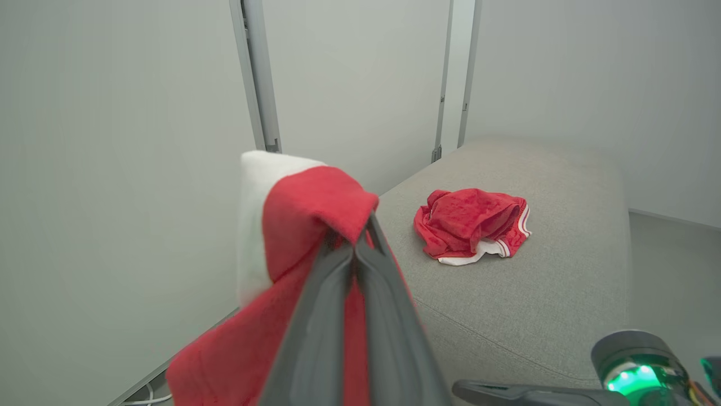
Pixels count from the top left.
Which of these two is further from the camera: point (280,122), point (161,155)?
point (280,122)

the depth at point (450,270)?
46.4 cm

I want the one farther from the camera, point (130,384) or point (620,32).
point (620,32)

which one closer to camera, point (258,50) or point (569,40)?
point (258,50)

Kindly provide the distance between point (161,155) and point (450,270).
57.8 cm

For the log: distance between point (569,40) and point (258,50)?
116.3 cm

